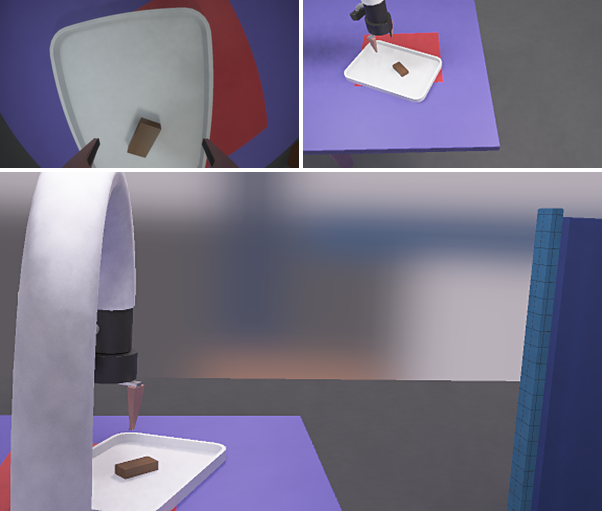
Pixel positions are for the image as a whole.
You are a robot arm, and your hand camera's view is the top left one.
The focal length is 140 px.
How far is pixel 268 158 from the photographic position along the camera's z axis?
26.5 centimetres

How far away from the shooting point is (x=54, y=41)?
159 mm

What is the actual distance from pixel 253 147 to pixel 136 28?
13.72 inches

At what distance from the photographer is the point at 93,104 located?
0.202 metres

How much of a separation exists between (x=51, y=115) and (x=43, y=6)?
7.41 inches

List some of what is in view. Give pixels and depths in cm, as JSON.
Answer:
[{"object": "tray", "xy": [138, 84], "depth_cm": 19.5}, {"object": "block", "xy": [144, 137], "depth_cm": 20.1}]

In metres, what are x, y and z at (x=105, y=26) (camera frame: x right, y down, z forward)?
(-0.058, -0.077, 0.173)

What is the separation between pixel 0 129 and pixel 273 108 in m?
2.986

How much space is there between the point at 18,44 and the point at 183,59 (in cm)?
28.9

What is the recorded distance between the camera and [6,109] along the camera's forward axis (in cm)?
20.8

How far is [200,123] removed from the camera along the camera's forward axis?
0.215 m

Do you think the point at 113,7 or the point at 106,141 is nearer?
the point at 113,7

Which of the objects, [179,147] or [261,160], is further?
[261,160]

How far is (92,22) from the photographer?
15.5 centimetres

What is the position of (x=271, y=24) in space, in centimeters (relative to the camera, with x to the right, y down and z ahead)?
(22.0, -10.8, 17.3)

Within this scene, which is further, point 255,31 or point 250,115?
point 250,115

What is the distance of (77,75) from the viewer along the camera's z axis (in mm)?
190

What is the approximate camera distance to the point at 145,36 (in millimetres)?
178
